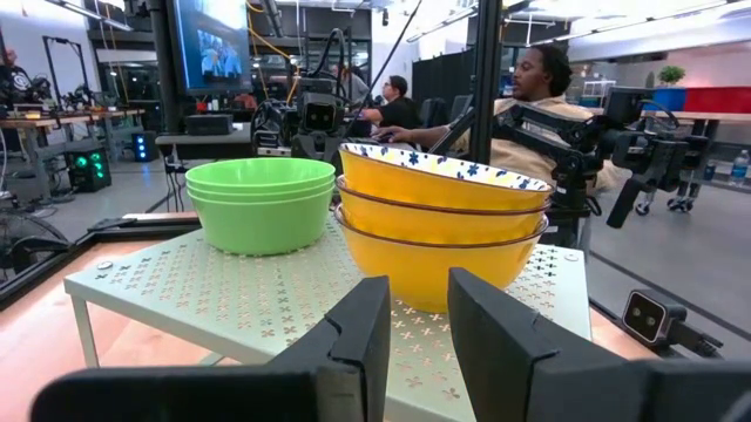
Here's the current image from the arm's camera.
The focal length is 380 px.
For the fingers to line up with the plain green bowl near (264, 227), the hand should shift 0.094 meters left.
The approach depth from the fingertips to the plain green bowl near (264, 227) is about 0.162 meters.
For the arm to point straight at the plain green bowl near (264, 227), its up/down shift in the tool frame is 0.049 meters down.
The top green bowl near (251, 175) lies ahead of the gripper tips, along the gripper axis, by 0.258 meters.
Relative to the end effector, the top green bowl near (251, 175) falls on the left.
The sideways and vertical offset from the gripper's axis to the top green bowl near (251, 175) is 0.133 meters left and 0.033 meters down.
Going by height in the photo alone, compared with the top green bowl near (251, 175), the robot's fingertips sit lower.
